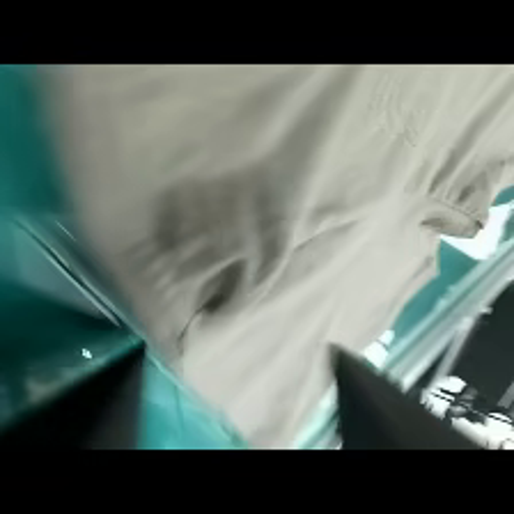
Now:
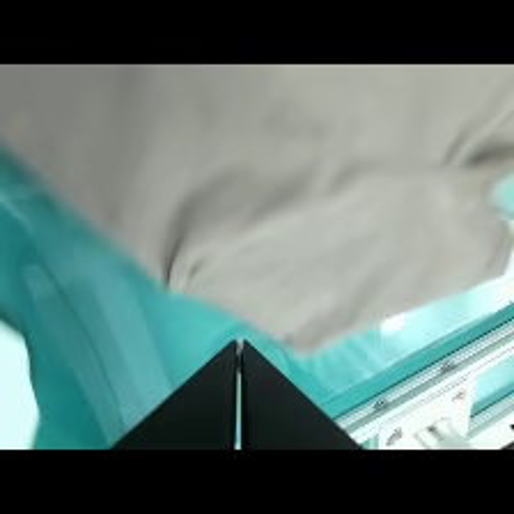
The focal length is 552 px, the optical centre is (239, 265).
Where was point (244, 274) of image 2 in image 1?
[235, 392]
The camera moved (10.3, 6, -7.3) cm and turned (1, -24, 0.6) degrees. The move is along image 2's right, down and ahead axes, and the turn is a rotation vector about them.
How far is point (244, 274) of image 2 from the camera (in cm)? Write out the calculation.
Same point in image 1: (235, 392)
Lens distortion: small
Corrected for the turn = (235, 392) rotated by (-1, 24, -0.6) degrees = (482, 413)
Disparity in x = 482 - 244 = 238 px
Pixels from centre = 482 - 239 = 243 px
Depth = (focal length · move right - pixels from centre · move ahead) / disparity = (552 · 10.3 - 243 · (-7.3)) / 238 = (5685.6 - (-1773.9)) / 238 = 7459.5 / 238 = 31.3 cm
